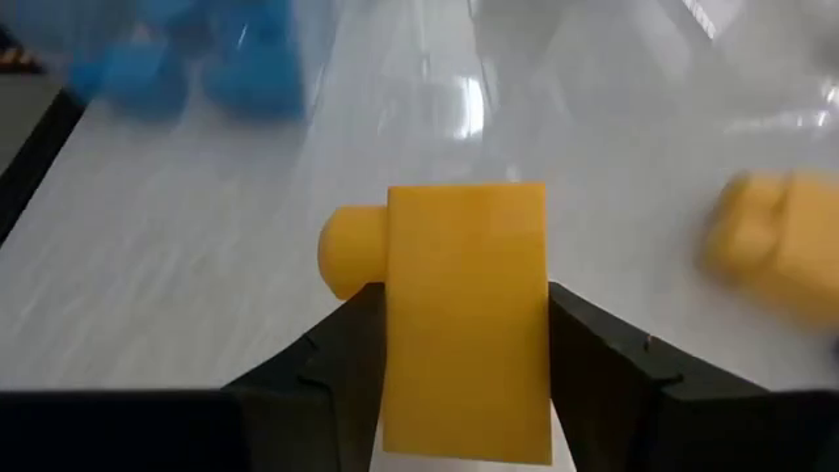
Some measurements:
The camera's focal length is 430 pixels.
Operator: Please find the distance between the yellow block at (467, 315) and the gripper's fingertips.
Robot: 0.013 metres
